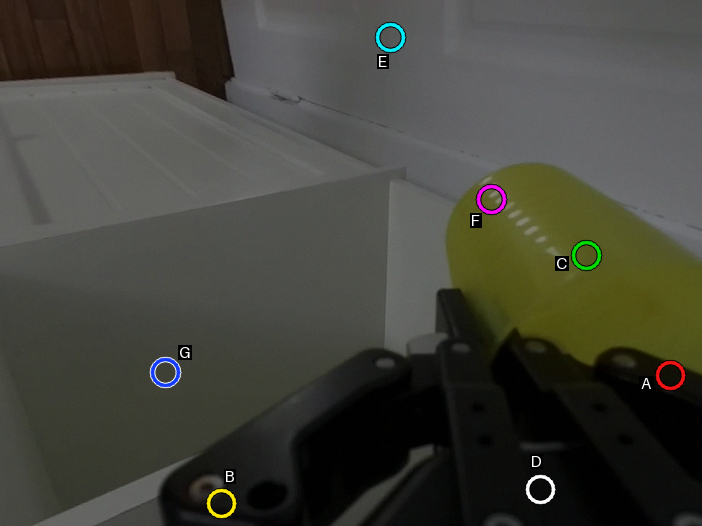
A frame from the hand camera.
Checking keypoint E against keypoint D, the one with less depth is keypoint D.
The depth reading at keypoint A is four inches.
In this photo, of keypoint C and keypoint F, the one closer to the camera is keypoint C.
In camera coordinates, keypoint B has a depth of three inches.
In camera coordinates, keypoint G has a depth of nineteen inches.
